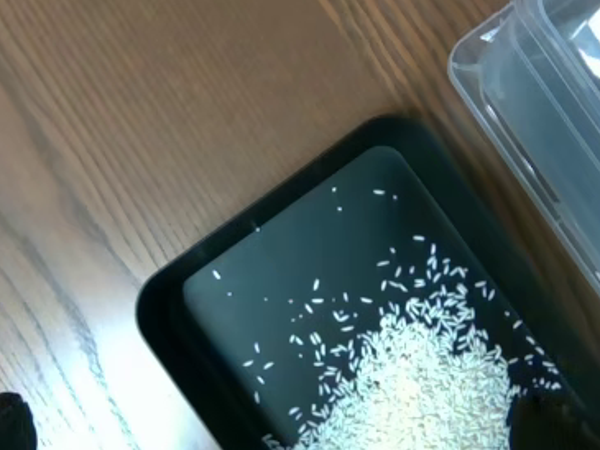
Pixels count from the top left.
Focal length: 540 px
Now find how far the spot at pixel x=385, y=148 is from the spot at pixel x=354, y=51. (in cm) roughly 6.3 cm
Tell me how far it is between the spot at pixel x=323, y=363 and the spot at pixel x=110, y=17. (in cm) roughly 25.2 cm
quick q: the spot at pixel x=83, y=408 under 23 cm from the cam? no
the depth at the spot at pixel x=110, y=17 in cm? roughly 32.9 cm
